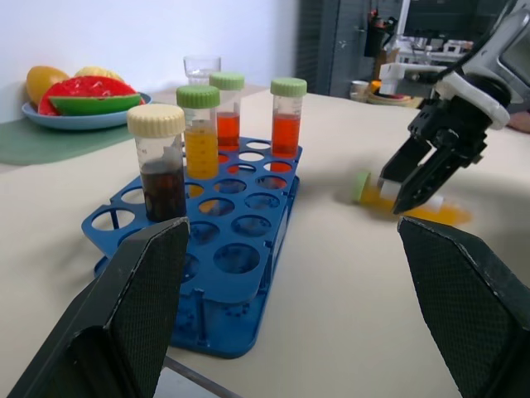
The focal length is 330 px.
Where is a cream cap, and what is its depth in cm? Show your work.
Position in the image: (151, 120)
Endpoints: (127, 121), (184, 121)
Apparent size = 184 - 127 = 57 px
Physical size ~ 3.3 cm
Distance = focal length * physical size / apparent size = 330 * 3.3 / 57 = 19.1 cm
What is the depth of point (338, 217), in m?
0.326
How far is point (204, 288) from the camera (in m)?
0.175
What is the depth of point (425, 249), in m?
0.087
